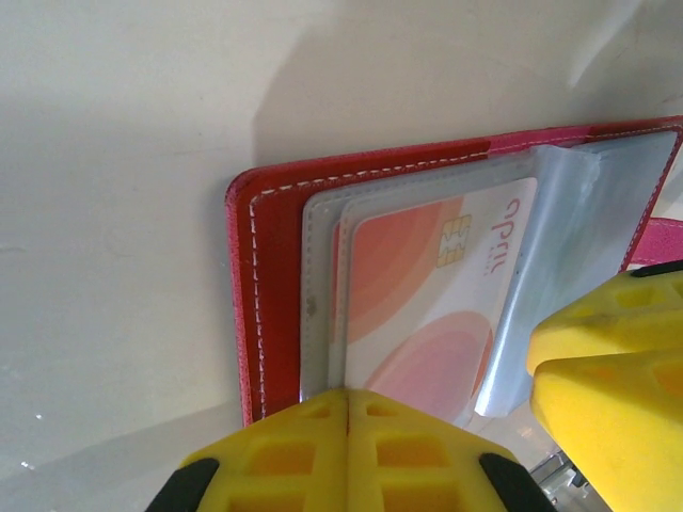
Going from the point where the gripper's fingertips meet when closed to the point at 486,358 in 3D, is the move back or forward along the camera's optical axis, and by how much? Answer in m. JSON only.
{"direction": "forward", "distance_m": 0.034}

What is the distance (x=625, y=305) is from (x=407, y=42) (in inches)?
3.68

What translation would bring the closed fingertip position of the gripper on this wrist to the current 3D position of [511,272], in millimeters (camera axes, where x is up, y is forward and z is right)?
(30, 18, 44)

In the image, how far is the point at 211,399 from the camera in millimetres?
84

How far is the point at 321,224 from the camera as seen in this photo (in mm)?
71

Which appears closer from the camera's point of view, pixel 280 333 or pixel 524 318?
pixel 280 333

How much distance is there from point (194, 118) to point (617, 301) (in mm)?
116

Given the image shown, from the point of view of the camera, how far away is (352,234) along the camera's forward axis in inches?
2.93

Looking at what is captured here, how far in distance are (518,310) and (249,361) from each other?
7.9cm

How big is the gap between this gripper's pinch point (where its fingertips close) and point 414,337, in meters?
0.023

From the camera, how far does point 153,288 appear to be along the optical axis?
66 millimetres

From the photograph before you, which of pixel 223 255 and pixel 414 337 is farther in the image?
pixel 414 337

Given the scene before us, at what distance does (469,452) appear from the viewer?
65mm

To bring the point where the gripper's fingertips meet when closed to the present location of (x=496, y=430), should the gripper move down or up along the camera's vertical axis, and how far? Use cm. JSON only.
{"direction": "down", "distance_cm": 4.4}

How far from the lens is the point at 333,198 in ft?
0.232

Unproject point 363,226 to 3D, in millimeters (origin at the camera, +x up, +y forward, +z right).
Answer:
(5, 75, 4)

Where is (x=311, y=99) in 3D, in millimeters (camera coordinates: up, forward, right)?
(25, 67, -5)

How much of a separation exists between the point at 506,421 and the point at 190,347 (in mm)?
165

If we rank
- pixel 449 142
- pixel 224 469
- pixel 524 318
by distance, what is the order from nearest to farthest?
pixel 224 469 < pixel 449 142 < pixel 524 318

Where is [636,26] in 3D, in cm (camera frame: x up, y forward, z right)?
(6.0, 10.8, 7.7)

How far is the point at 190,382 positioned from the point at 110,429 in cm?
1.5

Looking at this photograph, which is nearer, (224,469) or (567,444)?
(224,469)

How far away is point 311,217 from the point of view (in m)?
0.069

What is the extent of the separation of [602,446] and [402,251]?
0.058 metres

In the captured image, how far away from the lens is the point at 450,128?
87 mm

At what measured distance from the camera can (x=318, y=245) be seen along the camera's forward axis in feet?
0.239

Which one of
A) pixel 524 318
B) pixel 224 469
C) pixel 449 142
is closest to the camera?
pixel 224 469
